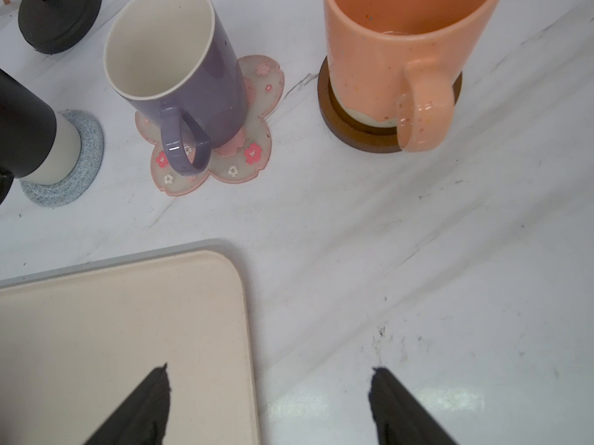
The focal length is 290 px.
* **width of the purple cup:** 3.1 inches
* **depth at the pink flower at (254, 151):** 10.3 inches
* **the purple cup distance to camera:** 9.1 inches
